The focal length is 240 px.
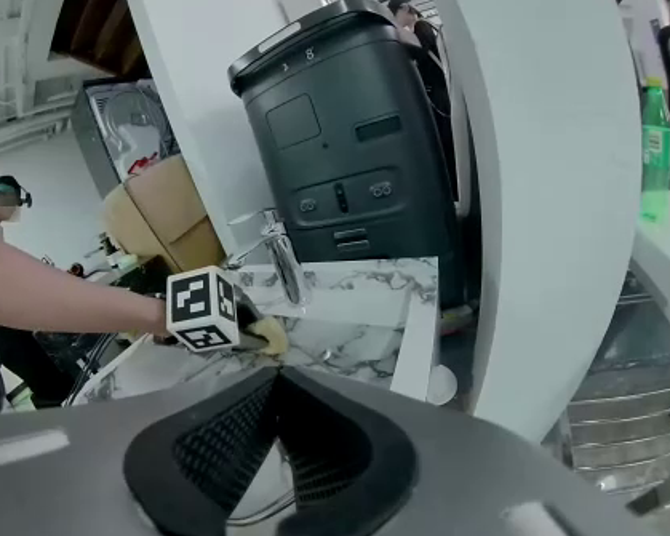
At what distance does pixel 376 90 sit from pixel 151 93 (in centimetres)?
173.5

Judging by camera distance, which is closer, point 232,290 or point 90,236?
point 232,290

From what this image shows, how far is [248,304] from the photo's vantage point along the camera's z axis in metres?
0.372

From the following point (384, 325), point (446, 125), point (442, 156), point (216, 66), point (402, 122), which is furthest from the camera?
point (446, 125)

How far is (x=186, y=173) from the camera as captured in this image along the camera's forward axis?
29.46 inches

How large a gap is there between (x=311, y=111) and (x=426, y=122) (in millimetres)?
313

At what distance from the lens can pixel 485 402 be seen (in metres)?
0.481

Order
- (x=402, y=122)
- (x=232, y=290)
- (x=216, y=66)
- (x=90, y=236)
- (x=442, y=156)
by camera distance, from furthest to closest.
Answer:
(x=90, y=236) → (x=216, y=66) → (x=442, y=156) → (x=402, y=122) → (x=232, y=290)

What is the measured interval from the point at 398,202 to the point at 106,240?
1.258 m

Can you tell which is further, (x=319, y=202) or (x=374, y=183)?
(x=319, y=202)

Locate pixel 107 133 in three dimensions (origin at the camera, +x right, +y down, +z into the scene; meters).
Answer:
(-1.359, -0.833, 0.943)

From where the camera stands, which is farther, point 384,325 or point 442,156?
point 442,156

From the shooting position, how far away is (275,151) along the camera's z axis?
2.252 ft

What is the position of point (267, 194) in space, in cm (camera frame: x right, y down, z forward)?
(-28.8, -32.5, 99.9)

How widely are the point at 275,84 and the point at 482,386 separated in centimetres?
91.3

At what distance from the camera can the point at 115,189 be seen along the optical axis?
1.902ft

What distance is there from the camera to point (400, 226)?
0.691 meters

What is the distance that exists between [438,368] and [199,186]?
1.036 m

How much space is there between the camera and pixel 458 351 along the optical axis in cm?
77.0

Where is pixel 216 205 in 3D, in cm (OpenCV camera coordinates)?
(-42.8, -23.0, 79.4)

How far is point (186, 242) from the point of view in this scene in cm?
76.5

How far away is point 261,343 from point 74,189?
3305 millimetres

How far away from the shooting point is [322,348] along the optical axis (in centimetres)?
40.6
